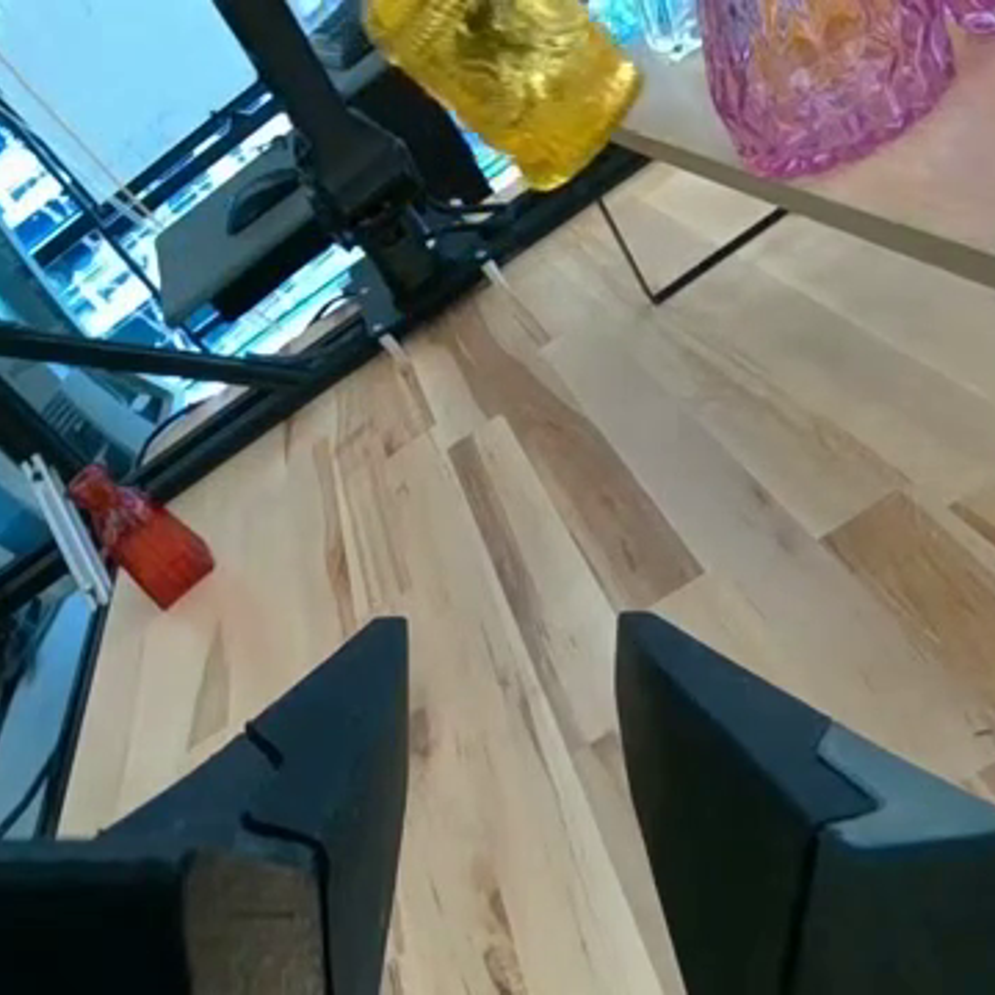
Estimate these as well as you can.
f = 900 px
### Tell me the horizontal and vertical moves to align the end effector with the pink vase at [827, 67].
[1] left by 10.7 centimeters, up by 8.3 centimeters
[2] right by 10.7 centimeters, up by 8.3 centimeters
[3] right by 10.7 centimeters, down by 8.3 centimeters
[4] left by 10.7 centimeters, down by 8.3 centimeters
2

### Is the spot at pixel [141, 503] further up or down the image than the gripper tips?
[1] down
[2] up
2

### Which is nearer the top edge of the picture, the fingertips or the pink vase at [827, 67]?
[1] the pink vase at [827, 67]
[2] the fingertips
1

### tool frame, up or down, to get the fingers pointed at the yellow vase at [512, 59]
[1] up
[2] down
1

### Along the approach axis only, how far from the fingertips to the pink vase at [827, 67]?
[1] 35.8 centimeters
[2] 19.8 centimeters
2

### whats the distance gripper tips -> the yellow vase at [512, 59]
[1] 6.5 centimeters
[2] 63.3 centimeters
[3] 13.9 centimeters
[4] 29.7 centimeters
4

